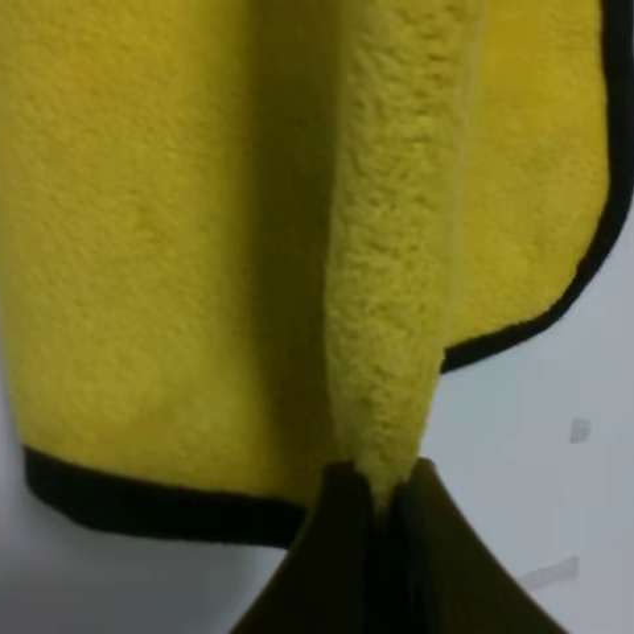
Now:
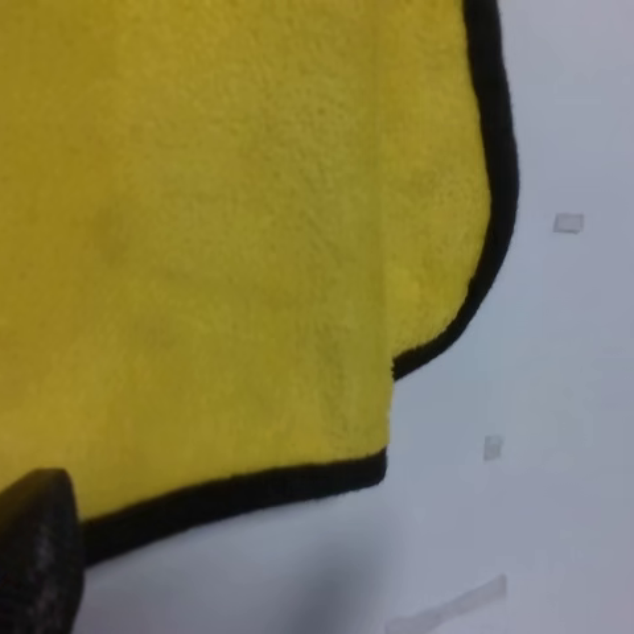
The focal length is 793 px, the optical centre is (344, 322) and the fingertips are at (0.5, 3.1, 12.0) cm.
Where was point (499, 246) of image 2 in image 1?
[612, 229]
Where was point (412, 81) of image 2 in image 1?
[544, 59]
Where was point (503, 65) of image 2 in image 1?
out of view
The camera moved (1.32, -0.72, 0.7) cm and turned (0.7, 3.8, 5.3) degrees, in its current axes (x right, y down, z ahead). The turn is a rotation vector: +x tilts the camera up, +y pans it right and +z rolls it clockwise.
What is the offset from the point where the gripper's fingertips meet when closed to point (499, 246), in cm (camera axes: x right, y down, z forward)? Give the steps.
Match in image 1: (612, 229)
Lens distortion: small
With the camera's turn undone = (612, 229) rotated by (-0.7, -3.8, -5.3) degrees = (545, 219)
Disparity in x = 545 − 499 = 46 px
Pixels from centre = 545 − 344 = 201 px
Depth = (focal length × move right − pixels from centre × move ahead) ÷ disparity = (793 × 1.32 − 201 × 0.7) ÷ 46 = (1046.76 − 140.7) ÷ 46 = 906.06 ÷ 46 = 19.7 cm
Right of the camera = (x − centre x) × depth ÷ focal length = (499 − 344) × 19.7 ÷ 793 = 3.9 cm
Down from the camera = (y − centre y) × depth ÷ focal length = (246 − 322) × 19.7 ÷ 793 = -1.9 cm
From the fingertips = (right, down, depth) − fingertips = (3.9, -1.9, 19.7) − (0.5, 3.1, 12.0) = (3.4, -5.0, 7.7) cm
Would closing now pinch that exact spot? no
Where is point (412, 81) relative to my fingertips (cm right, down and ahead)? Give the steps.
Match in image 1: (544, 59)
Lens distortion: small
With the camera's turn undone = (544, 59) rotated by (-0.7, -3.8, -5.3) degrees = (464, 58)
Disparity in x = 464 − 412 = 52 px
Pixels from centre = 464 − 344 = 120 px
Depth = (focal length × move right − pixels from centre × move ahead) ÷ disparity = (793 × 1.32 − 120 × 0.7) ÷ 52 = (1046.76 − 84) ÷ 52 = 962.76 ÷ 52 = 18.5 cm
Right of the camera = (x − centre x) × depth ÷ focal length = (412 − 344) × 18.5 ÷ 793 = 1.6 cm
Down from the camera = (y − centre y) × depth ÷ focal length = (81 − 322) × 18.5 ÷ 793 = -5.6 cm
From the fingertips = (right, down, depth) − fingertips = (1.6, -5.6, 18.5) − (0.5, 3.1, 12.0) = (1.1, -8.7, 6.5) cm
Would closing now pinch that exact spot? no
